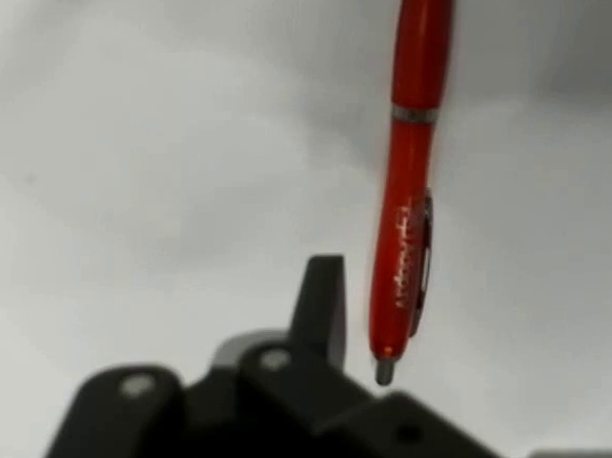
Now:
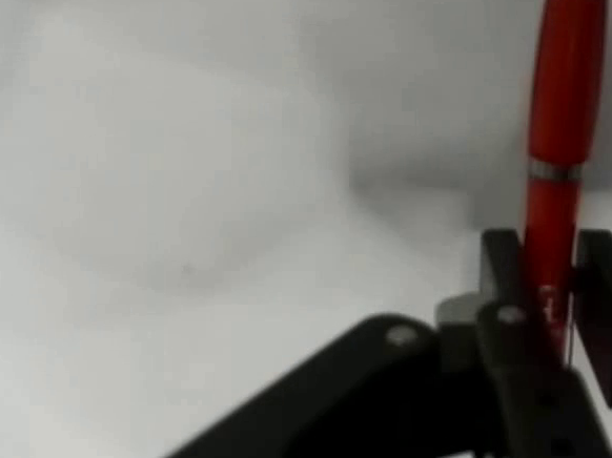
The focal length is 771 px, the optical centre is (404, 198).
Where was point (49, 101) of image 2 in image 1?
out of view
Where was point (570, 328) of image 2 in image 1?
moved
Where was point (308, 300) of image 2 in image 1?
[151, 229]
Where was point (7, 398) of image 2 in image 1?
out of view
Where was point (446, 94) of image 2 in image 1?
[304, 59]
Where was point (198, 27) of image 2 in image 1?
out of view
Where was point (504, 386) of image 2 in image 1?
on the gripper
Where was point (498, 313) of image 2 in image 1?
on the gripper
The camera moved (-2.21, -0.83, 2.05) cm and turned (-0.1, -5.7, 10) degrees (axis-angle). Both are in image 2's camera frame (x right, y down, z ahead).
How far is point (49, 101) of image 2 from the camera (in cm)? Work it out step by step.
Match in image 1: out of view, so can't triangulate
Estimated depth ≈ 18.5 cm
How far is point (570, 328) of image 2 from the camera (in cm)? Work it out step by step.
Match in image 1: it moved, so can't triangulate
Estimated depth ≈ 17.3 cm
